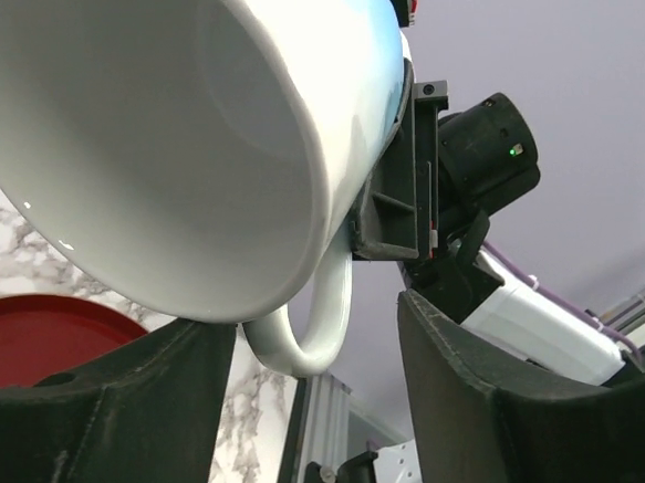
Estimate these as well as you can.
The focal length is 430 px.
Which lies at the greater depth: point (606, 258) or point (640, 84)? Point (606, 258).
Say the depth of point (373, 314). Approx. 77.8 centimeters.
Depth of point (458, 132) from the viewer? Approx. 29.6 centimeters.
What's the depth to point (378, 385)? Approx. 84.6 centimeters.
Determine whether point (567, 62) or point (415, 172) is closer to the camera. Point (415, 172).
Point (640, 84) and point (606, 258): distance? Approx. 26.8 centimeters.
Work out how far point (567, 62) is from point (458, 132). Approx. 40.2 centimeters.
